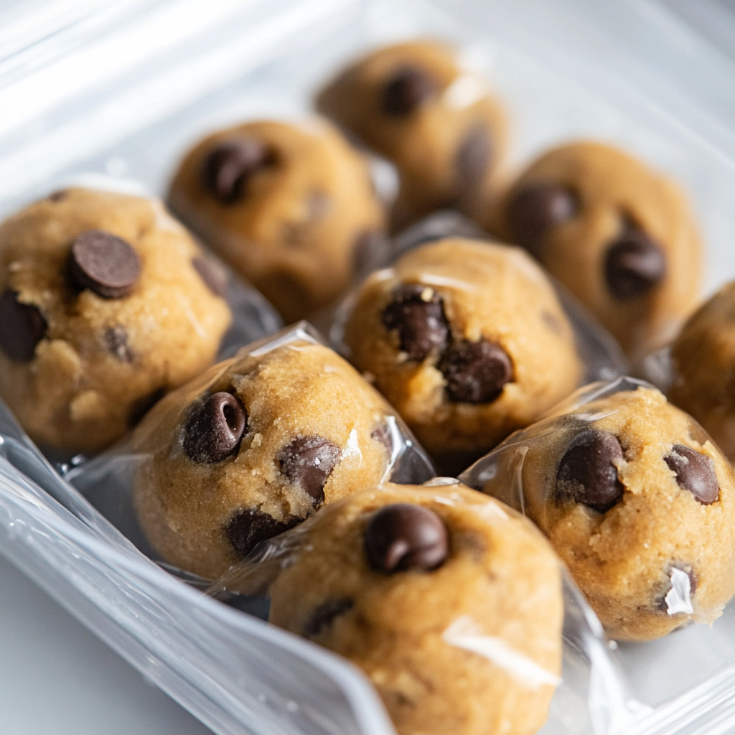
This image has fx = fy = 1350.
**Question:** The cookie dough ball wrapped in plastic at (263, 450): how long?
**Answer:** 0.036m

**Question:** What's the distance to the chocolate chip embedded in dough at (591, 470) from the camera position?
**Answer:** 0.172m

